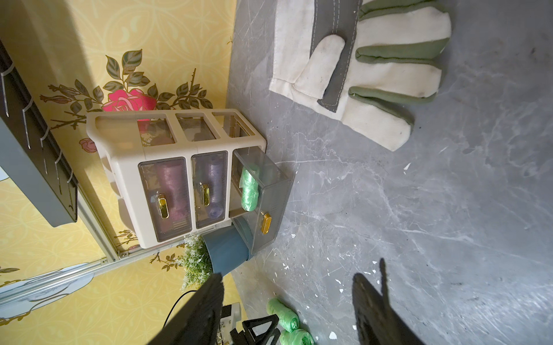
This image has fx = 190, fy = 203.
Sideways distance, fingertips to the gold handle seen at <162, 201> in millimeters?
I'd say 215 mm to the left.
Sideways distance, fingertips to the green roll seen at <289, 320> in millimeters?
I'd say 12 mm to the right.
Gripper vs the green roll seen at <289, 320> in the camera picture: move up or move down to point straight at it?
Shift down.
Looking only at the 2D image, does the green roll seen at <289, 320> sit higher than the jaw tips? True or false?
False.
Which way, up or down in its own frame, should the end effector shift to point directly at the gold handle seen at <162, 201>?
It's down in the gripper's frame.
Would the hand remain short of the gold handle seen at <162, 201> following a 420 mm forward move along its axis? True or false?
False
